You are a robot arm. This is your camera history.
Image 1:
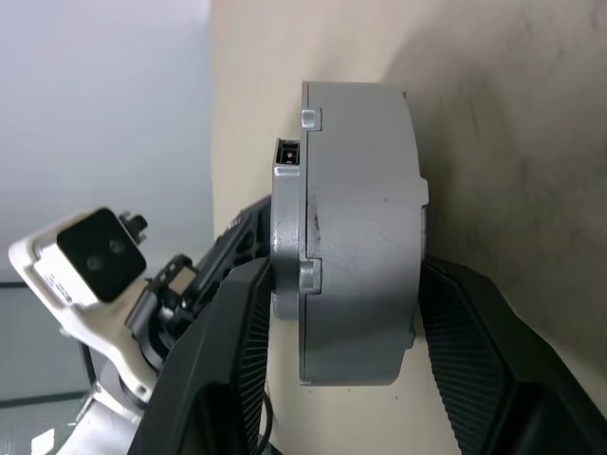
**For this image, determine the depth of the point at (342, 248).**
8.3 cm.

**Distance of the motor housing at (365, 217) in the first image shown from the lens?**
8.4 cm.

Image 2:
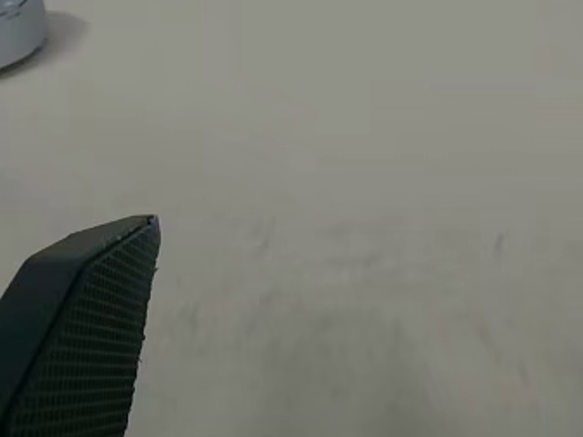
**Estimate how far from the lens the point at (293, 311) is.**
18.0 cm.

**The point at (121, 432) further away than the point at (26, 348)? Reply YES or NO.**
YES.

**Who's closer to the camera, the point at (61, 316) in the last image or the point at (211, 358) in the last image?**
The point at (61, 316) in the last image.

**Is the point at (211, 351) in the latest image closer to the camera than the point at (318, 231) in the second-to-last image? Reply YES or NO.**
NO.

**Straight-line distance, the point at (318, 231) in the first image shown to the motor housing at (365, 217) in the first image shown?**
1.1 cm.

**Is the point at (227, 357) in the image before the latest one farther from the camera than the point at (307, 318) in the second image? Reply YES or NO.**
NO.

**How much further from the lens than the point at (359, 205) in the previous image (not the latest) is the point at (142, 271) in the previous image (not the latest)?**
11.8 cm.

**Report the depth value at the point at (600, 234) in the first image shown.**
7.9 cm.

